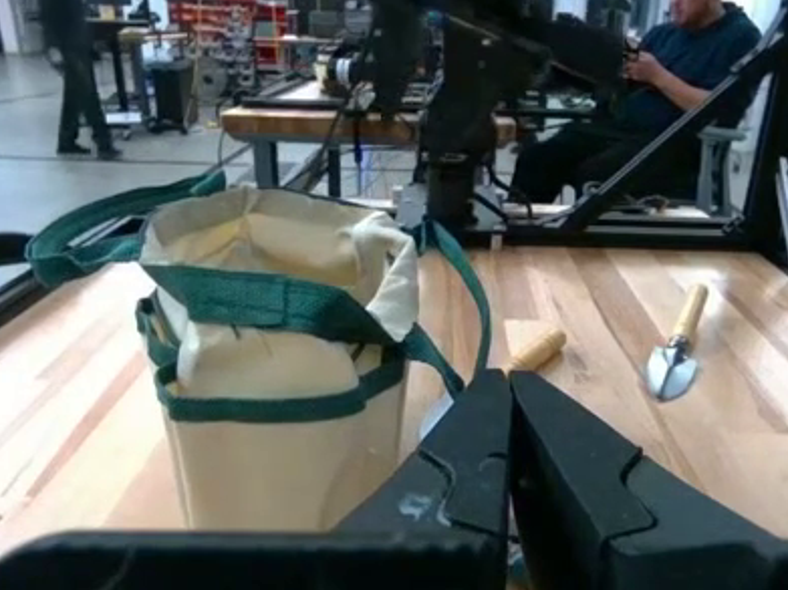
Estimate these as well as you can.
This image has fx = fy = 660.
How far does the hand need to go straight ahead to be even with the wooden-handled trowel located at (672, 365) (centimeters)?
36.6 centimeters

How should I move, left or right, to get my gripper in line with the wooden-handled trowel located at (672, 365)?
Right

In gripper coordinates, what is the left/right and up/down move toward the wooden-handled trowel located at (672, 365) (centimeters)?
Right by 16.2 centimeters; down by 16.7 centimeters

